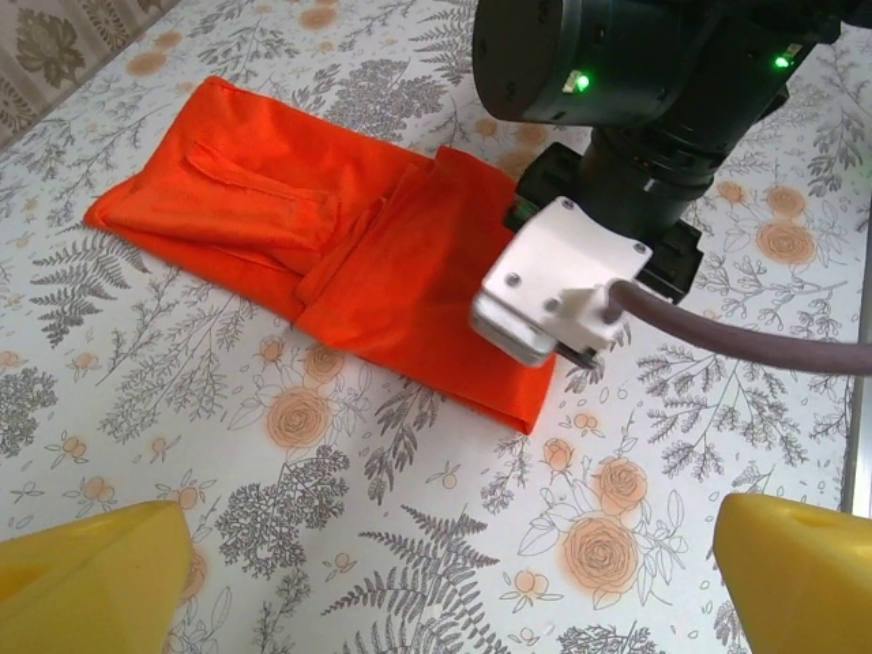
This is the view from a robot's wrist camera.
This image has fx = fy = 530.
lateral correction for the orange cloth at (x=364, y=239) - Left.
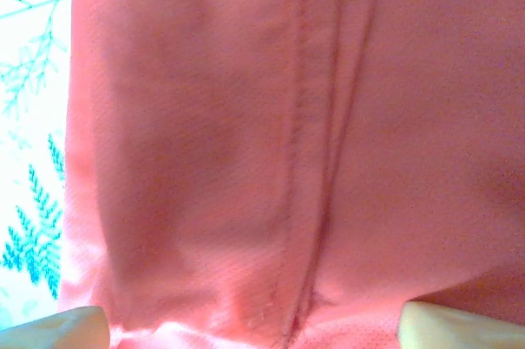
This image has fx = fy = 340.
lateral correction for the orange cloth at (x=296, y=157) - Right.
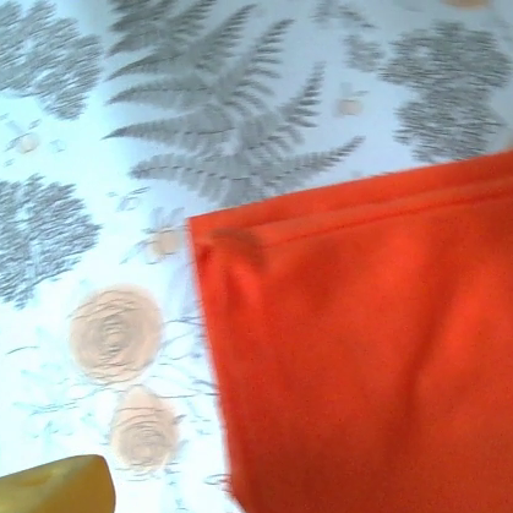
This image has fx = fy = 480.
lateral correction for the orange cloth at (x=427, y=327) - Right.
